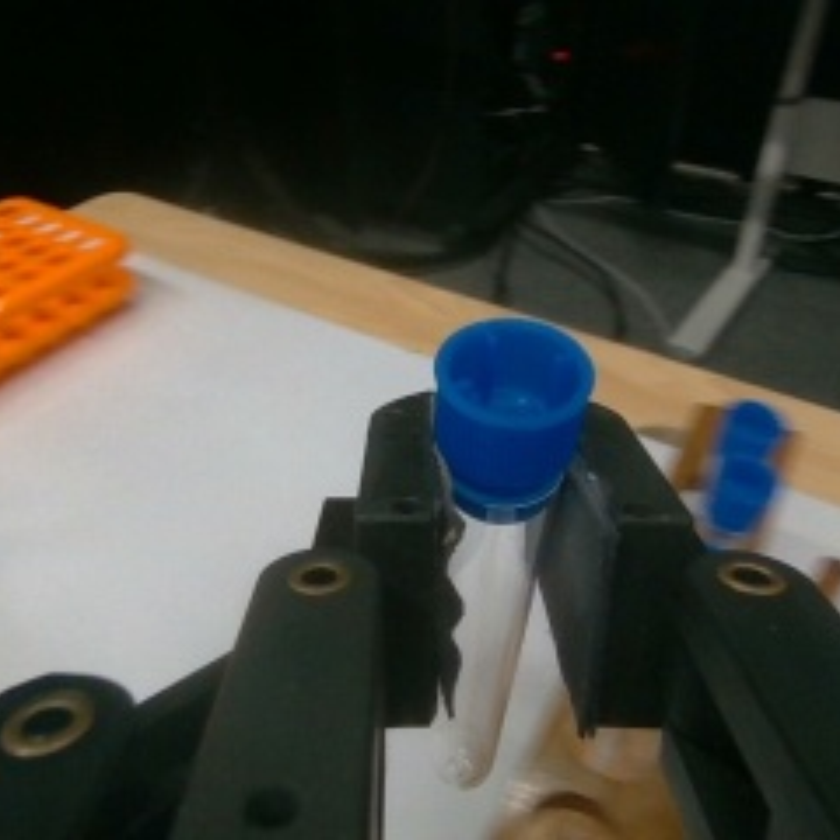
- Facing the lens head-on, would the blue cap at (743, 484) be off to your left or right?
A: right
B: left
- B: left
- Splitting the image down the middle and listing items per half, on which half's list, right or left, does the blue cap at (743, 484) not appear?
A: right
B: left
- B: left
